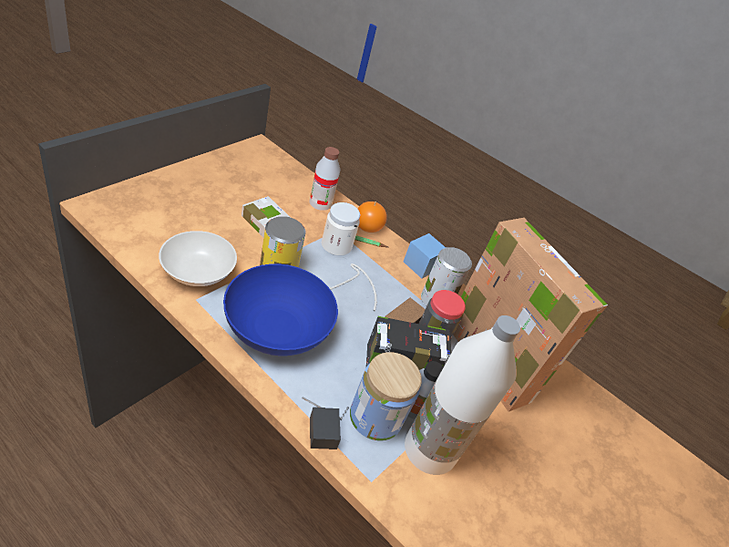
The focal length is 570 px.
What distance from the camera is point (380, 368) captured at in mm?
840

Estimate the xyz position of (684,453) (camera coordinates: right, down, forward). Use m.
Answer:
(0.576, 0.324, 1.020)

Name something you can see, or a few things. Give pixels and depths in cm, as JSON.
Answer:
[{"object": "jar", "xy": [444, 311], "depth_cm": 98.2}, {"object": "cube", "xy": [423, 254], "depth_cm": 116.1}, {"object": "bowl", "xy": [198, 258], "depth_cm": 107.8}, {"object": "box", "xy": [261, 213], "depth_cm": 117.2}]

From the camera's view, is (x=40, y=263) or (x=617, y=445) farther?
(x=40, y=263)

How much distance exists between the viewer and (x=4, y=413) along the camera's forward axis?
163.9 centimetres

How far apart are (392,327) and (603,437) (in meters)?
0.43

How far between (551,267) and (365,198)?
1.97 m

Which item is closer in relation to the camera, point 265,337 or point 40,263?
point 265,337

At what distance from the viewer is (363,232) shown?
1.25 metres

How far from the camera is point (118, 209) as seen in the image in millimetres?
1129

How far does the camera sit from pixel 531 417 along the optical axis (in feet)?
3.27

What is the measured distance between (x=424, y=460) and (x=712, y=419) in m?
1.94

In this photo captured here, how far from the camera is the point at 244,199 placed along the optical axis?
1.24 meters

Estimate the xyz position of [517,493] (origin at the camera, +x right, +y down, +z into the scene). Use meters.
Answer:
(0.239, 0.344, 0.886)

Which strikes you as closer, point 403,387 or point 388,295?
point 403,387

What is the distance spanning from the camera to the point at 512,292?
0.93 metres

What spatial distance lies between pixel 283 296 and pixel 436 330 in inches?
11.31

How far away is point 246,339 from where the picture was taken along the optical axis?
90.0 cm
